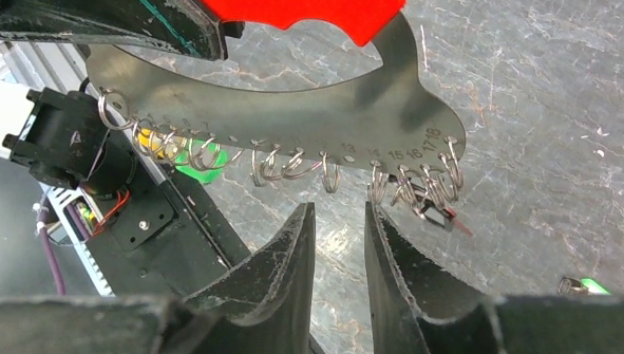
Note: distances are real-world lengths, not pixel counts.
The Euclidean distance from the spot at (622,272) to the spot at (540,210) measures 9.2cm.
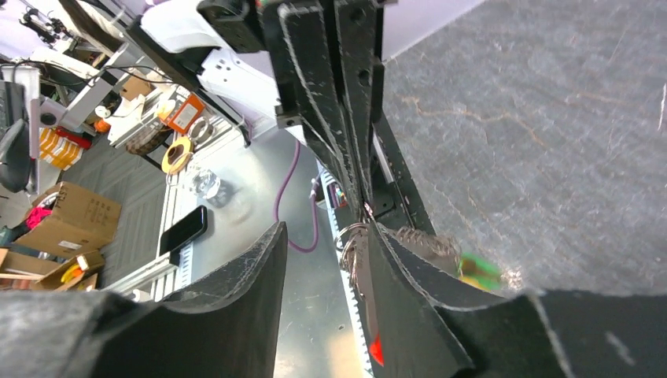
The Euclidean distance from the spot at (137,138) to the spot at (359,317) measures 147.3cm.
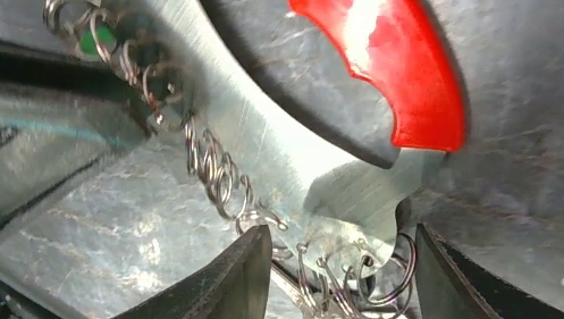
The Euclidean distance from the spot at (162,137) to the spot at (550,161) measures 14.2cm.
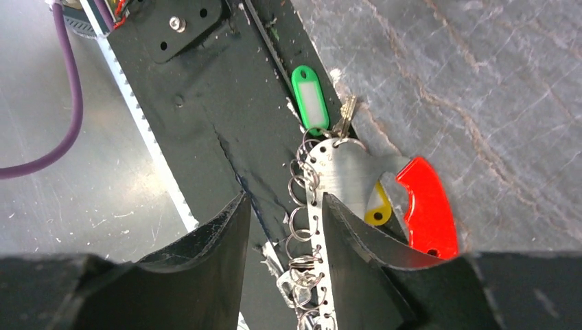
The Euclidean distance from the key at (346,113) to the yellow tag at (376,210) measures 6.7cm.
